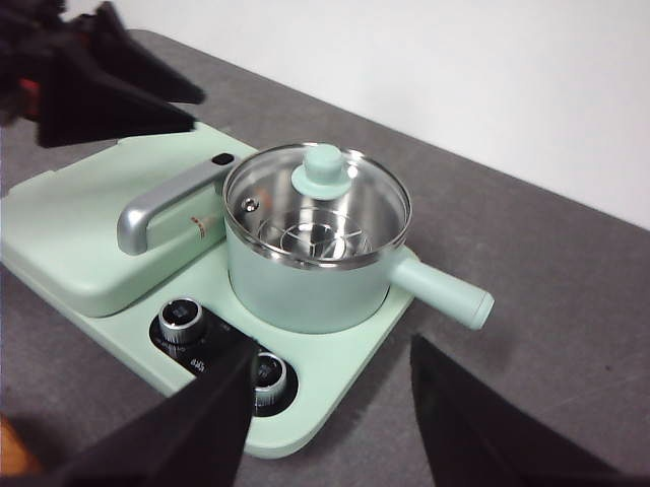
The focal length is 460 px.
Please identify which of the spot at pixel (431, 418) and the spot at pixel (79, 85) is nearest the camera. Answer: The spot at pixel (431, 418), by the look of it.
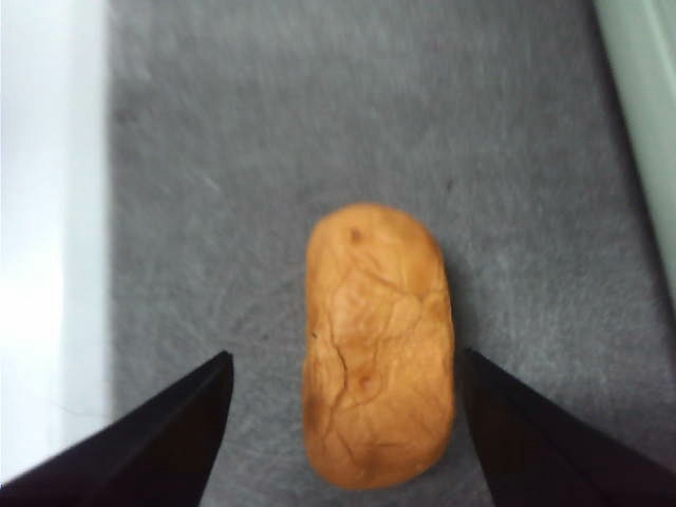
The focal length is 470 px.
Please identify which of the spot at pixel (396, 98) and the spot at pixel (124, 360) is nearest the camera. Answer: The spot at pixel (124, 360), by the look of it.
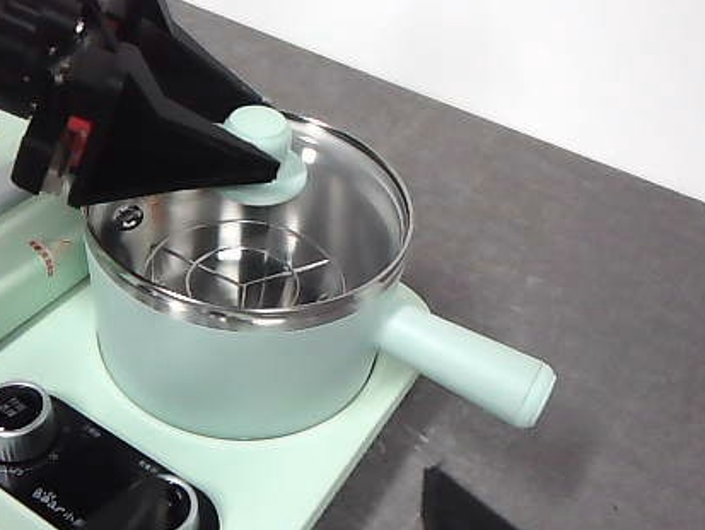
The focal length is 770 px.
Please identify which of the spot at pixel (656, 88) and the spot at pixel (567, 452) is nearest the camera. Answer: The spot at pixel (567, 452), by the look of it.
